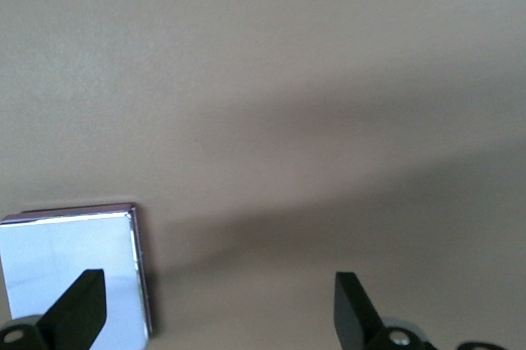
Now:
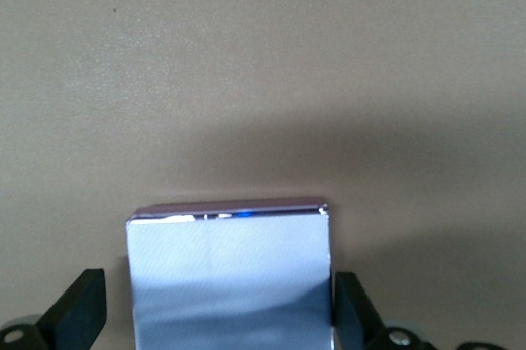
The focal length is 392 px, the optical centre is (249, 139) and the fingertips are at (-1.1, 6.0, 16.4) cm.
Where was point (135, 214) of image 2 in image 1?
[2, 220]
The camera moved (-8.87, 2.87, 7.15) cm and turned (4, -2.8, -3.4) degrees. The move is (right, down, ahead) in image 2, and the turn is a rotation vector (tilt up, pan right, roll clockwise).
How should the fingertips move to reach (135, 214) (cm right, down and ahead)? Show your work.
In image 1: (2, 220)
Lens distortion: small
Corrected for the turn = (2, 220) rotated by (-4, 2.8, 3.4) degrees = (19, 232)
Shift in x = 19 - 135 = -116 px
Pixels from centre = 19 - 249 = -230 px
Depth = (focal length * move right - pixels from centre * move ahead) / shift = (392 * (-8.87) - (-230) * 7.15) / (-116) = (-3477.04 - (-1644.5)) / (-116) = -1832.54 / (-116) = 15.8 cm
Right of the camera = (x - centre x) * depth / focal length = (135 - 249) * 15.8 / 392 = -4.6 cm
Down from the camera = (y - centre y) * depth / focal length = (214 - 139) * 15.8 / 392 = 3.0 cm
Offset = (right, down, depth) - fingertips = (-4.6, 3.0, 15.8) - (-1.1, 6.0, 16.4) = (-3.5, -3.0, -0.6) cm
Would closing now pinch that exact spot? no
